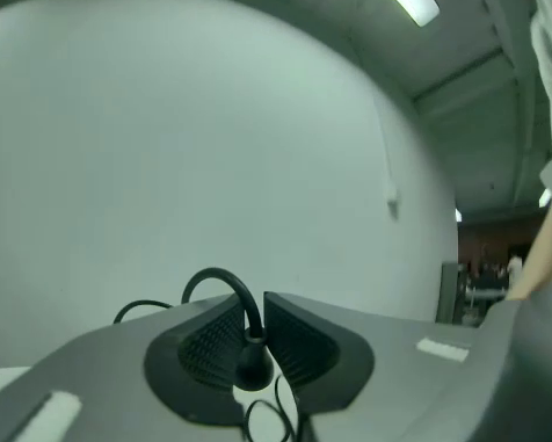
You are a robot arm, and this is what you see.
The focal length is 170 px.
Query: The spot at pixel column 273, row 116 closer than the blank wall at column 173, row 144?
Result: no
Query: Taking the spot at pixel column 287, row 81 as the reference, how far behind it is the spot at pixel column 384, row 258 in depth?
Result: about 4.7 inches
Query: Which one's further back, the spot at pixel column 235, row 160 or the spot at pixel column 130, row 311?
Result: the spot at pixel column 235, row 160
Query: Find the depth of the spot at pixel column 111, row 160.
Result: about 11.2 inches
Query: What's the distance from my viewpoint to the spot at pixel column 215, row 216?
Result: about 15.4 inches
